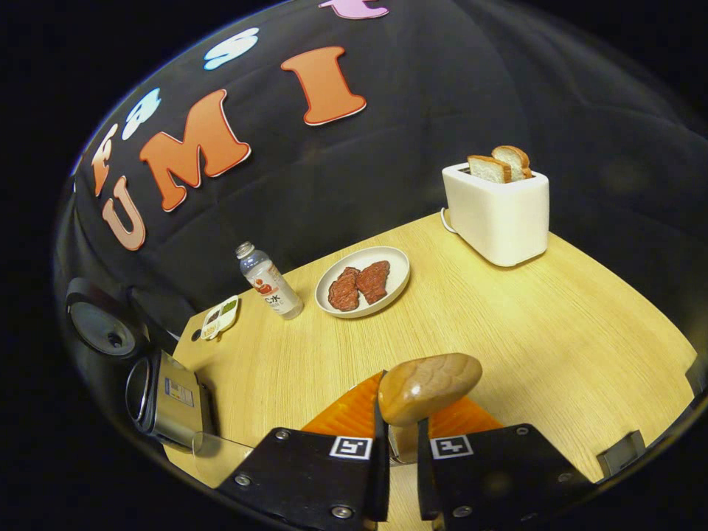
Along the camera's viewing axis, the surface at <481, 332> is 27.5 cm out.
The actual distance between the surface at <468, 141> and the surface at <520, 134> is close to 18.8 cm.
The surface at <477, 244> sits 38.1 cm from the camera.
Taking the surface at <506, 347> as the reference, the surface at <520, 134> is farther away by 23.4 cm.
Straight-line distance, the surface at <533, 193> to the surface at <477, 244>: 15.4 cm.
